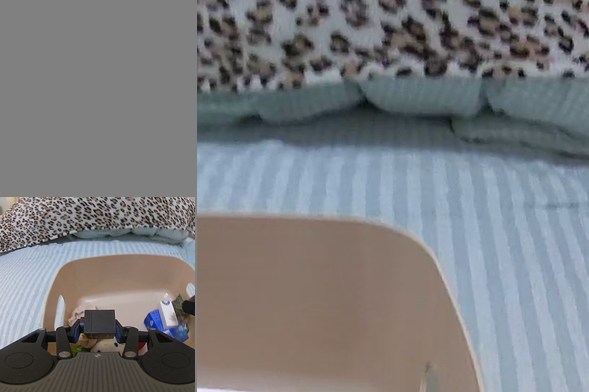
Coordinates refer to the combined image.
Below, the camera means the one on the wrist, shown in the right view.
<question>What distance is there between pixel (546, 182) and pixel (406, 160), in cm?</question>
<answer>about 14.7 centimetres</answer>
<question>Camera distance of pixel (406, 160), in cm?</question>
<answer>about 53.9 centimetres</answer>
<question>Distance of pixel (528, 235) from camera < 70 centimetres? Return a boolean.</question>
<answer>true</answer>
